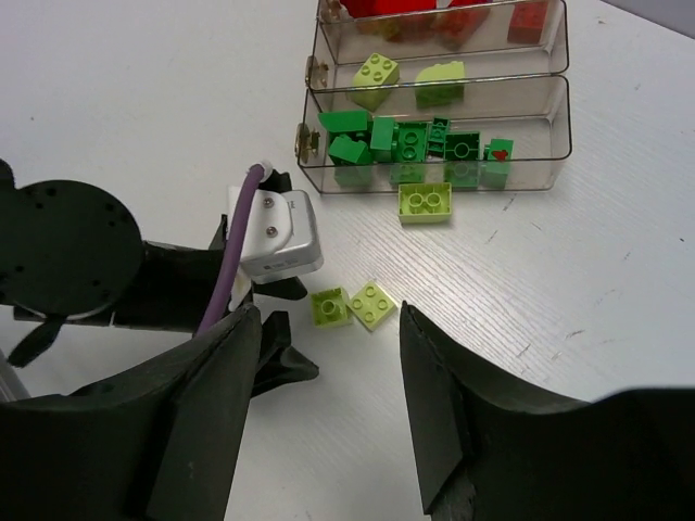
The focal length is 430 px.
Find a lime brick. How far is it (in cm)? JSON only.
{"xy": [373, 306], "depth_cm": 37.4}
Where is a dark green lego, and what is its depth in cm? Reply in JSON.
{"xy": [440, 125], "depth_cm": 40.8}
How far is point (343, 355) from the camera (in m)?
0.388
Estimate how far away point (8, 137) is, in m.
0.576
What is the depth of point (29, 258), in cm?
17.1
